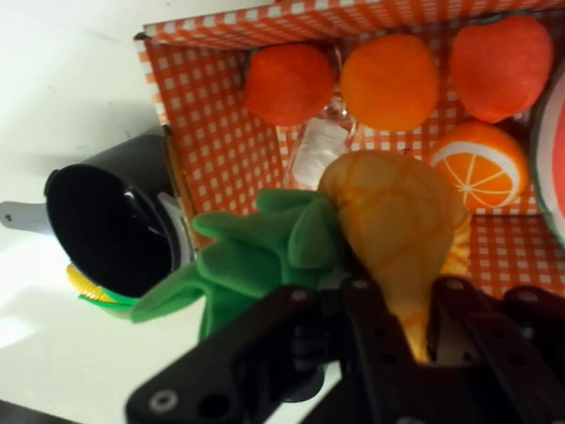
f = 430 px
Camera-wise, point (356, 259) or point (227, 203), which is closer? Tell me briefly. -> Closer: point (356, 259)
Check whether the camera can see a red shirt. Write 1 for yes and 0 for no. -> 0
